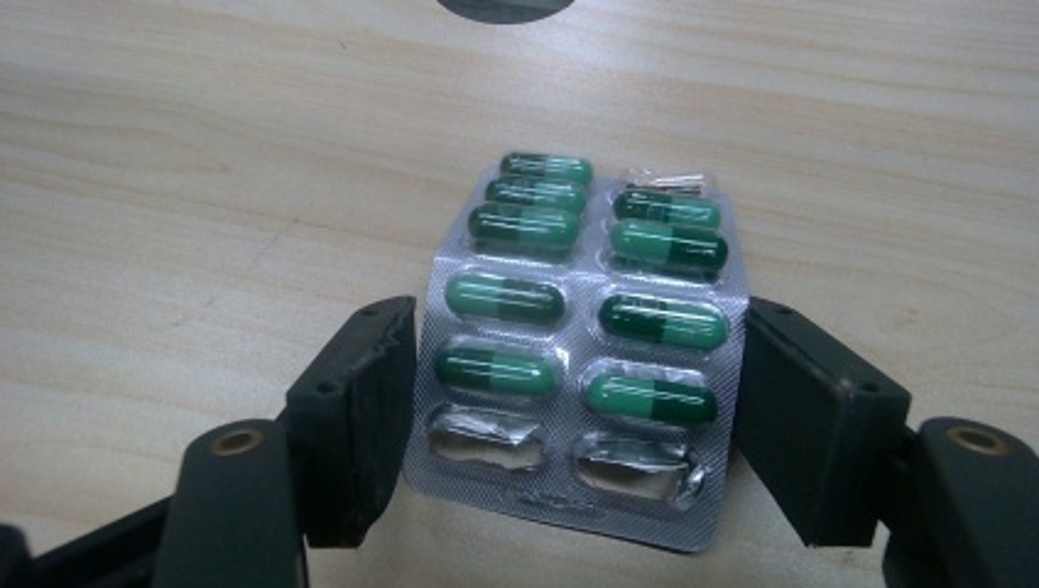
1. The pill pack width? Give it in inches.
2.0 inches.
